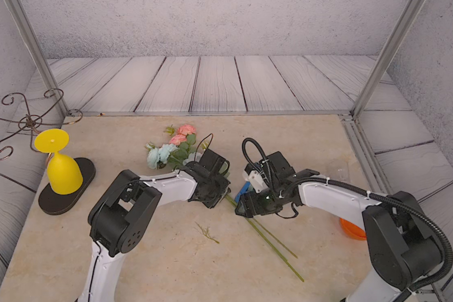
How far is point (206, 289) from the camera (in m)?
0.82
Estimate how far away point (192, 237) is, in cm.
91.0
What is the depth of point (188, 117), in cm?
126.2
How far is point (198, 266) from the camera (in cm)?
85.5
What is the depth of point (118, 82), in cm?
117.1
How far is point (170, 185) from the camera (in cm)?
64.3
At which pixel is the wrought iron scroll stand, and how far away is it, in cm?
(28, 121), 76.7 cm
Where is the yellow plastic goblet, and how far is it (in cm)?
(62, 173), 76.8 cm
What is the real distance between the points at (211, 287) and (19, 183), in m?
0.65
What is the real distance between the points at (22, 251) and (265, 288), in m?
0.69
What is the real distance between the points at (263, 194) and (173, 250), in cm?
30.7
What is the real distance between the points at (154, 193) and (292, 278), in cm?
51.8
